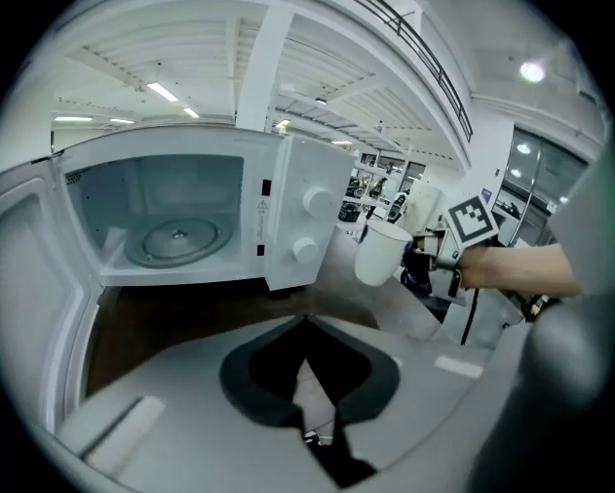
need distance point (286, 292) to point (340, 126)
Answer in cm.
about 200.9 centimetres

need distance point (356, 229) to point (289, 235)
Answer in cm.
about 199.3 centimetres

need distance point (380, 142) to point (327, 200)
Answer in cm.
about 210.0 centimetres

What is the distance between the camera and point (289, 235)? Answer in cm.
about 20.7 centimetres

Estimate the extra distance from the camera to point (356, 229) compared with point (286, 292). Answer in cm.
about 178.2 centimetres

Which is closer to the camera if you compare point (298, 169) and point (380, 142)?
point (298, 169)

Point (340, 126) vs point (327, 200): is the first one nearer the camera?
nope

